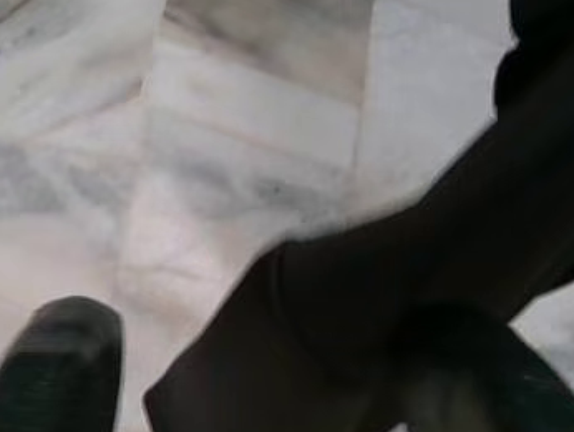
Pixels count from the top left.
Input: From where the camera stands, is the surface at x=437, y=271 or the surface at x=272, y=49 closer?
Output: the surface at x=437, y=271
Input: If I'm looking through this camera, how far away is the surface at x=85, y=140?
Output: 90.6 cm
Input: From the viewpoint of this shot, is the surface at x=332, y=200 under 170 cm away? Answer yes or no.
Output: yes
Input: Taking depth into account, what's the distance between the surface at x=437, y=271 and the surface at x=85, y=270?
Output: 77.1 cm
Input: Depth order question: does the surface at x=85, y=270 come after the surface at x=209, y=132 going away from the camera? Answer yes or no.
Output: no
Input: depth from camera for the surface at x=65, y=168
Output: 88.0 cm
Input: I want to know how far the surface at x=332, y=200 is from the surface at x=85, y=140.
Output: 34.4 cm
Input: Not the pixel distance, the real one: how far is the surface at x=65, y=168 from the surface at x=272, y=49?
Output: 36.1 cm
